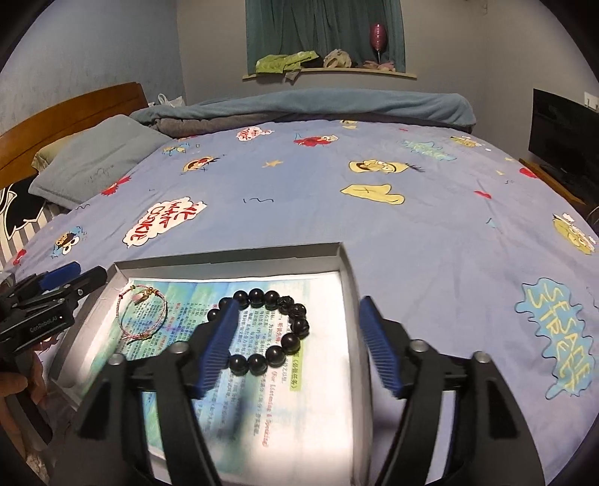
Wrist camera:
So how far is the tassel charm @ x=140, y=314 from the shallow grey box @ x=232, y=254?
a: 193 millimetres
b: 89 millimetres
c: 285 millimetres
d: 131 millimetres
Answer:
d
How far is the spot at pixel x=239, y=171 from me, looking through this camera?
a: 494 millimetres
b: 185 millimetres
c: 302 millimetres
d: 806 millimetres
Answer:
a
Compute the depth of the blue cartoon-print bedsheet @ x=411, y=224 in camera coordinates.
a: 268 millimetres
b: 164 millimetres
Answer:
a
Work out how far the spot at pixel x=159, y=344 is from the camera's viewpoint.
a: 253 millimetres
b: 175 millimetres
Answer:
b
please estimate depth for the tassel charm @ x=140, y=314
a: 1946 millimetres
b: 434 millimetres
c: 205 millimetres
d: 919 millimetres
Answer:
c
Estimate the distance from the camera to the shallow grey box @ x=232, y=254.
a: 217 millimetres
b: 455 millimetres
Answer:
a
